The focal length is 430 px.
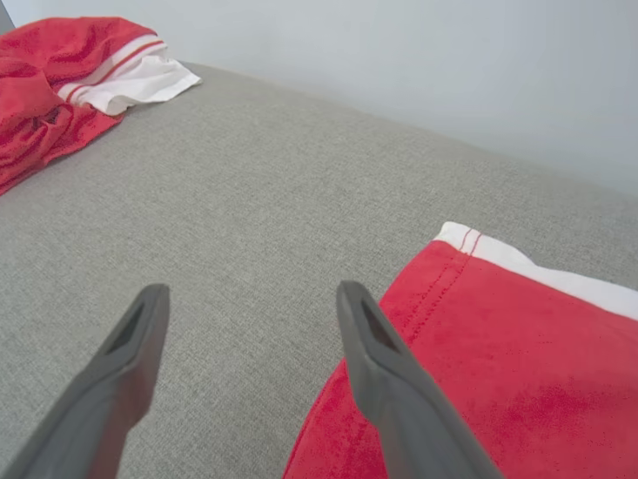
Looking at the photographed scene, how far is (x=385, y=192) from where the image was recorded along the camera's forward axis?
0.289 metres

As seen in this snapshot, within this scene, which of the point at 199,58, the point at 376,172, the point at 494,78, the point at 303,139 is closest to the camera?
the point at 376,172

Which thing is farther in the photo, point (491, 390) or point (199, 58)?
point (199, 58)

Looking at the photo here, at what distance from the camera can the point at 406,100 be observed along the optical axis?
0.512 meters

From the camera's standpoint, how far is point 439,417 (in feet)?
0.234

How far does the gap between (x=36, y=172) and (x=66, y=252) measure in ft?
0.383

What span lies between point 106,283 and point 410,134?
9.79 inches

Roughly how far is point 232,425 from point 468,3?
1.378ft

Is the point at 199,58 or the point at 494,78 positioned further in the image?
the point at 199,58

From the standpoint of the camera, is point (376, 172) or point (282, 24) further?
point (282, 24)

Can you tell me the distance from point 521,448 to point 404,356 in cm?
7.7

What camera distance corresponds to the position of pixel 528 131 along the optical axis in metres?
0.454

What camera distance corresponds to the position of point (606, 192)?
0.297 metres

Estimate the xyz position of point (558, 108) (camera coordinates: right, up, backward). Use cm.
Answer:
(21.9, 12.0, -42.7)

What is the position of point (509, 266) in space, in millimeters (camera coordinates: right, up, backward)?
(74, -11, -175)

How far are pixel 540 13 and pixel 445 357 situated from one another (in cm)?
36.3

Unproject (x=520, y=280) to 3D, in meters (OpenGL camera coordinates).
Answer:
(0.076, -0.016, -0.168)

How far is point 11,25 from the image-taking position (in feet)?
2.754

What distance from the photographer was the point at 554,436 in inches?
5.21

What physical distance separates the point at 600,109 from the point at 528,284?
1.051 feet

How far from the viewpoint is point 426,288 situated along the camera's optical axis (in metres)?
0.169

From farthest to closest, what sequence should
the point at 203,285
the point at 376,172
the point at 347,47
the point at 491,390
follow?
the point at 347,47 > the point at 376,172 > the point at 203,285 > the point at 491,390

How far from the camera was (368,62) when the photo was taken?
512 millimetres
